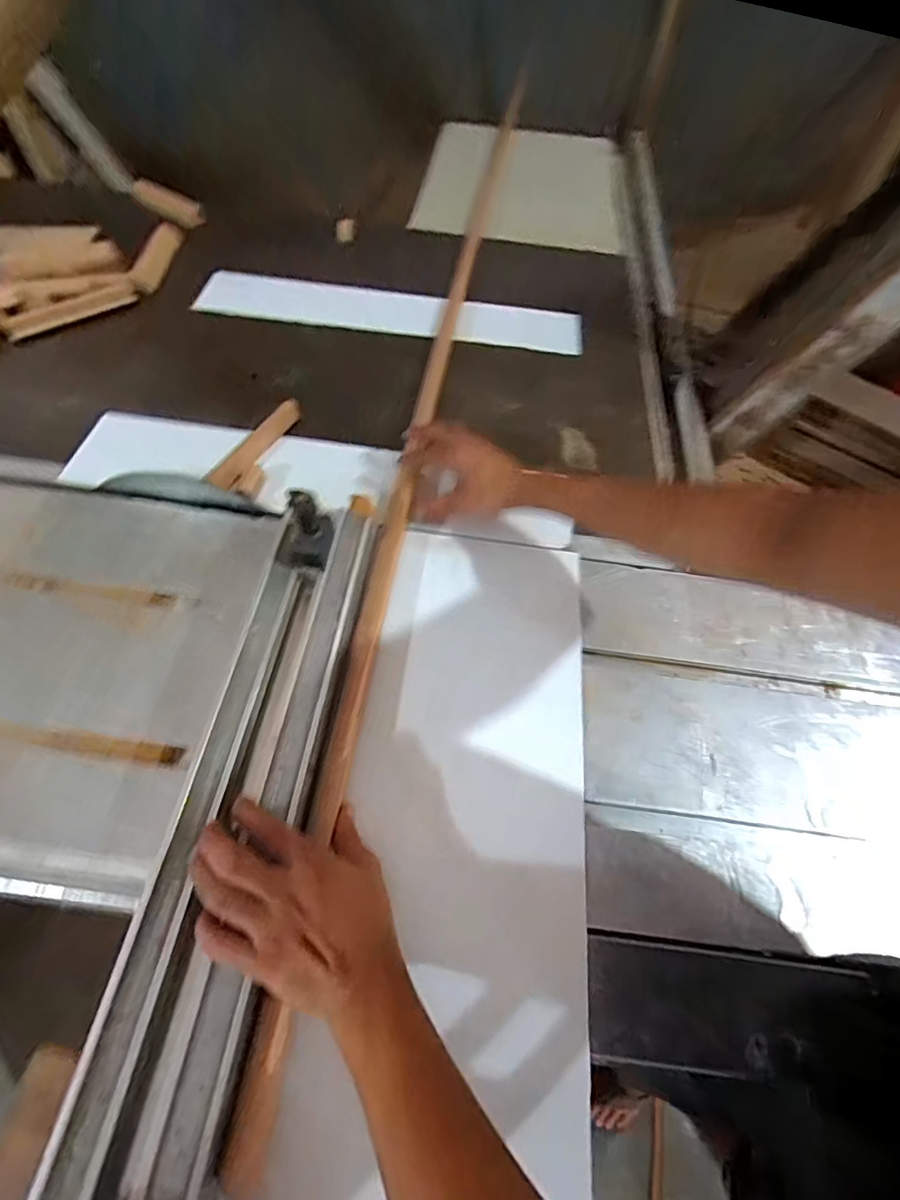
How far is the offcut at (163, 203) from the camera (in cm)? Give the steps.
Edges: (131, 187), (205, 222)
Real size ≈ 14.8 cm
Size in the image = √((205 − 131)² + (222 − 187)²) = 82 px
Focal length ≈ 500 px
Depth = focal length × real size ÷ size in the image = 500 × 14.8 ÷ 82 = 90.2 cm
